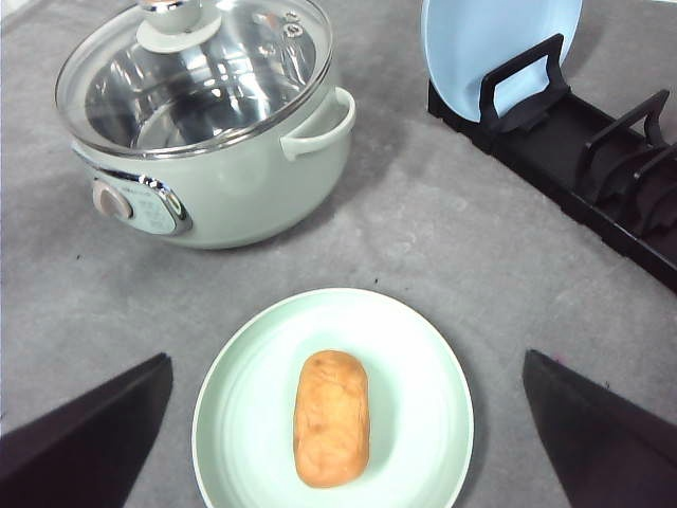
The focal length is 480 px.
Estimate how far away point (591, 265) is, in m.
0.416
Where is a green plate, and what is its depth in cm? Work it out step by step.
Location: (419, 396)
Endpoints: (198, 398), (470, 398)
Size in the image = 470 − 198 = 272 px
Physical size ≈ 19.8 cm
Depth = focal length × physical size ÷ size in the image = 480 × 19.8 ÷ 272 = 34.9 cm
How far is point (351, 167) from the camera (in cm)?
50.9
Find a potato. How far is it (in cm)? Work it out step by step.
Location: (332, 396)
Endpoints: (329, 486), (334, 351)
Size in the image = √((334 − 329)² + (486 − 351)²) = 135 px
Physical size ≈ 8.8 cm
Depth = focal length × physical size ÷ size in the image = 480 × 8.8 ÷ 135 = 31.3 cm
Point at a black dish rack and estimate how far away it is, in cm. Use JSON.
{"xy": [609, 175], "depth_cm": 43.9}
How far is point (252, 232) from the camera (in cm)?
42.6
